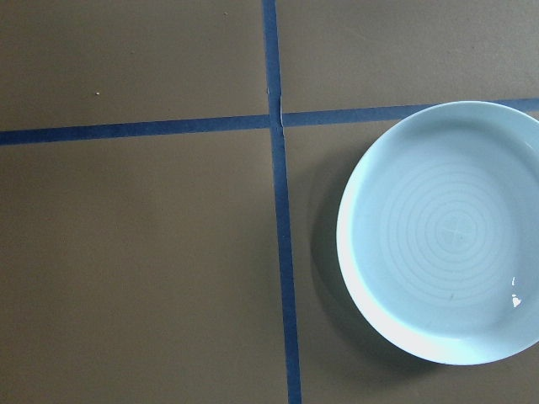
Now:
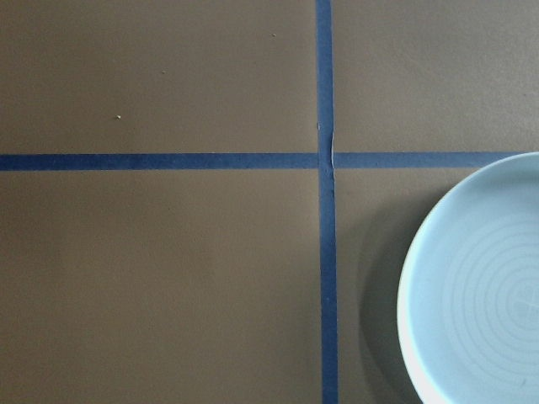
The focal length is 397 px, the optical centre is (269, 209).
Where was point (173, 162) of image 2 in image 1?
[146, 129]
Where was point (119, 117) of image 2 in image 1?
[98, 93]
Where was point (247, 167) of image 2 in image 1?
[209, 129]
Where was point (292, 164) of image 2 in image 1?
[247, 125]
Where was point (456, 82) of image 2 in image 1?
[387, 45]
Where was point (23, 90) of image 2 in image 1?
[16, 75]
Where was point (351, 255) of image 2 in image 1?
[301, 200]
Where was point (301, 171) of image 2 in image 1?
[256, 130]
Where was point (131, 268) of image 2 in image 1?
[118, 219]
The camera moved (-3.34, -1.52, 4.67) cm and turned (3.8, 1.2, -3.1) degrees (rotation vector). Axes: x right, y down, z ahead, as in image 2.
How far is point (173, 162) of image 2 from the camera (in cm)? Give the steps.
Same point in image 1: (146, 129)
Lens distortion: small
Without the rotation = (146, 129) rotated by (-3.8, -1.2, 3.1) degrees = (142, 149)
Parallax in x = 142 − 173 = -31 px
Pixels from centre = 142 − 269 = -127 px
Depth = (focal length × move right − pixels from centre × move ahead) ÷ parallax = (397 × (-3.34) − (-127) × 4.67) ÷ (-31) = (-1325.98 − (-593.09)) ÷ (-31) = -732.89 ÷ (-31) = 23.6 cm
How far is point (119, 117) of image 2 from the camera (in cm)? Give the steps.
Same point in image 1: (98, 93)
Lens distortion: small
Without the rotation = (98, 93) rotated by (-3.8, -1.2, 3.1) degrees = (97, 111)
Parallax in x = 97 − 119 = -22 px
Pixels from centre = 97 − 269 = -172 px
Depth = (focal length × move right − pixels from centre × move ahead) ÷ parallax = (397 × (-3.34) − (-172) × 4.67) ÷ (-22) = (-1325.98 − (-803.24)) ÷ (-22) = -522.74 ÷ (-22) = 23.8 cm
